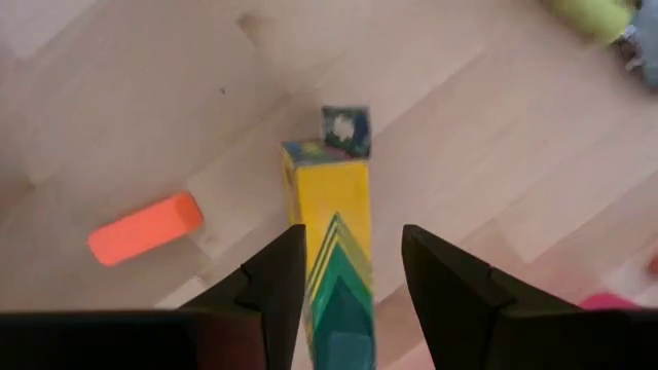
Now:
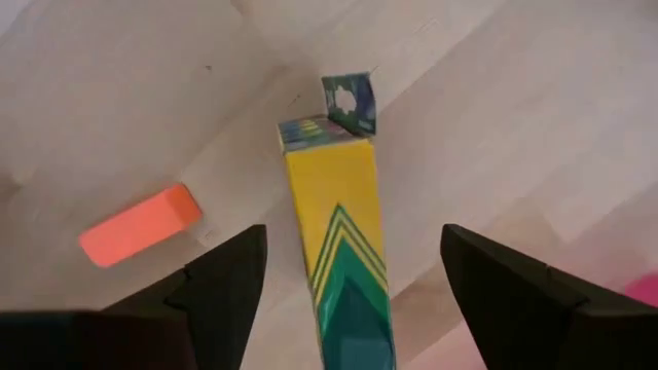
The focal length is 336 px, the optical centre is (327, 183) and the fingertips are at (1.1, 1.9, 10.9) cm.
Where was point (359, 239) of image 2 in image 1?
[351, 245]
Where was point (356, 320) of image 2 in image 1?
[344, 315]
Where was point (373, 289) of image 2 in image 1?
[360, 289]
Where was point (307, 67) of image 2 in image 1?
[310, 97]
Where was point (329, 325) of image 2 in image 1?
[321, 319]
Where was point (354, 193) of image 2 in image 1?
[350, 205]
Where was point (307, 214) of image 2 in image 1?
[310, 220]
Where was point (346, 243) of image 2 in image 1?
[340, 247]
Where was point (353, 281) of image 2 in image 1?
[343, 280]
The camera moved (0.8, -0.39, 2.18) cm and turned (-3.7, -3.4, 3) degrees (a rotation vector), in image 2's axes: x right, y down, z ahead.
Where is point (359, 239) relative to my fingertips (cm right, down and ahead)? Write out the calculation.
In image 1: (351, 245)
Lens distortion: small
Without the rotation = (351, 245) rotated by (3.7, 3.4, -3) degrees = (373, 221)
Shift in y = 221 - 239 = -18 px
Pixels from centre = 221 - 183 = 38 px
Depth = (focal length · move down - pixels from centre · move ahead) / shift = (336 · (-0.39) - 38 · 2.18) / (-18) = (-131.04 - 82.84) / (-18) = -213.88 / (-18) = 11.9 cm
Right of the camera = (x - centre x) · depth / focal length = (359 - 327) · 11.9 / 336 = 1.1 cm
Down from the camera = (y - centre y) · depth / focal length = (239 - 183) · 11.9 / 336 = 2.0 cm
From the fingertips = (right, down, depth) - fingertips = (1.1, 2.0, 11.9) - (1.1, 1.9, 10.9) = (0.0, 0.1, 1.0) cm
Between the fingers? maybe
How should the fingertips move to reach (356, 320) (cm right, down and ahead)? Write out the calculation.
In image 1: (344, 315)
Lens distortion: small
Without the rotation = (344, 315) rotated by (3.7, 3.4, -3) degrees = (370, 290)
Shift in y = 290 - 320 = -30 px
Pixels from centre = 290 - 183 = 107 px
Depth = (focal length · move down - pixels from centre · move ahead) / shift = (336 · (-0.39) - 107 · 2.18) / (-30) = (-131.04 - 233.26) / (-30) = -364.3 / (-30) = 12.1 cm
Right of the camera = (x - centre x) · depth / focal length = (356 - 327) · 12.1 / 336 = 1.0 cm
Down from the camera = (y - centre y) · depth / focal length = (320 - 183) · 12.1 / 336 = 4.9 cm
From the fingertips = (right, down, depth) - fingertips = (1.0, 4.9, 12.1) - (1.1, 1.9, 10.9) = (-0.1, 3.0, 1.2) cm
Between the fingers? no
